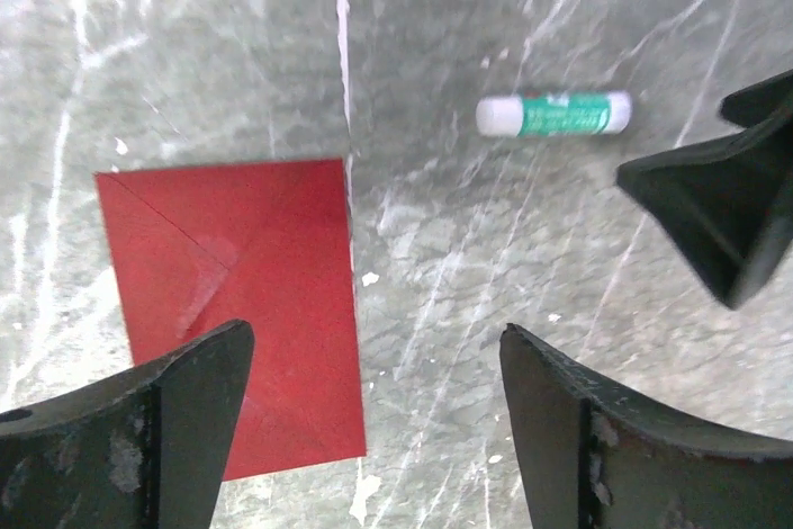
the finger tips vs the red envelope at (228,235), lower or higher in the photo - lower
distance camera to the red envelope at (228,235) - 0.230 meters
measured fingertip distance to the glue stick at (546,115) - 0.147 meters
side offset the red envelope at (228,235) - left 0.073 meters
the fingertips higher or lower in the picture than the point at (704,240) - lower
